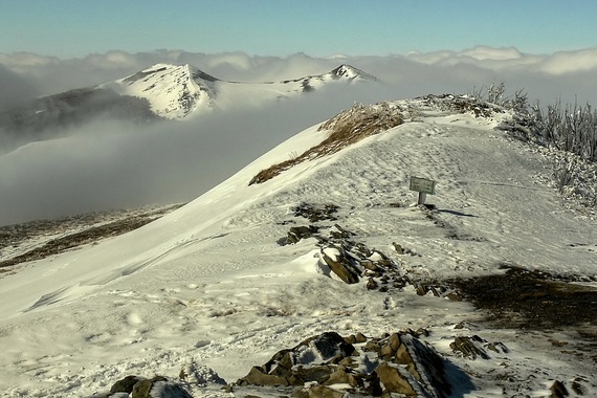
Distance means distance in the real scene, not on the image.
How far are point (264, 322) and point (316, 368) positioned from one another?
4816mm

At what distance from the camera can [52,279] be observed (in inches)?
954

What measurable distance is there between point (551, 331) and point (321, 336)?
6.05 metres

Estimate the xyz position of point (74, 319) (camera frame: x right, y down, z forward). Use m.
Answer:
(-5.04, 2.74, 14.77)

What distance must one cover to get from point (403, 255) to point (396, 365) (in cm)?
956

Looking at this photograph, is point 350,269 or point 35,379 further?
point 350,269

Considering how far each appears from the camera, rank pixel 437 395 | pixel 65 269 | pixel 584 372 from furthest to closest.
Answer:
1. pixel 65 269
2. pixel 584 372
3. pixel 437 395

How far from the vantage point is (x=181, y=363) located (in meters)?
12.3

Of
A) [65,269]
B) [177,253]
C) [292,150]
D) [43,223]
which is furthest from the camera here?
[43,223]

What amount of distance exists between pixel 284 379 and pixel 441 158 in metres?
19.0

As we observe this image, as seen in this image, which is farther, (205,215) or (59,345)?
(205,215)

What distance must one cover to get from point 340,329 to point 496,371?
4.07 meters

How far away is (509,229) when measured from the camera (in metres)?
21.4

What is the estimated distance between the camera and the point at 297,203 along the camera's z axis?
23.3 meters

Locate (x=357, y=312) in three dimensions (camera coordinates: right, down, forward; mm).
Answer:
(1423, 2726, 15328)

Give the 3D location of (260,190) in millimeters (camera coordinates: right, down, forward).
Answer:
(-1682, -385, 28807)

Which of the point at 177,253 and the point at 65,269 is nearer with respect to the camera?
the point at 177,253

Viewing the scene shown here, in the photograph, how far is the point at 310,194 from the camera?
24.2 metres

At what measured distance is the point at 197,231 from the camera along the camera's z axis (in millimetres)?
23587

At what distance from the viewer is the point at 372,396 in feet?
28.7

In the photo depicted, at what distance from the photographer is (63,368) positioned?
1259 centimetres

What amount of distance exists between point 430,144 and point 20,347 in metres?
20.0

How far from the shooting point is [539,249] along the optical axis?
65.4 ft
